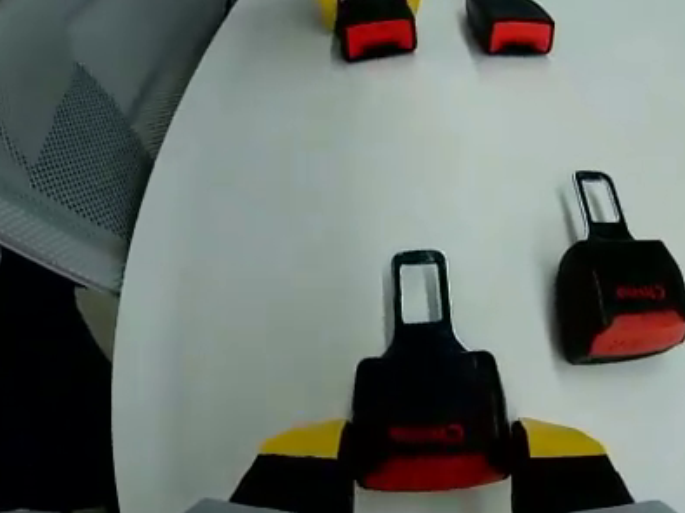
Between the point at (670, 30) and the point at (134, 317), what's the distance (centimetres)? I get 57.4 cm.
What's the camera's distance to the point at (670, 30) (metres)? Close to 0.242 m.
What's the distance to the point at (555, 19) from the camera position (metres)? About 0.249 m from the camera.
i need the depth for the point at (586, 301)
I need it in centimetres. I'd say 11.2 cm.
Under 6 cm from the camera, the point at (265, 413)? No.
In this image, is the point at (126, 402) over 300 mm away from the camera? No.
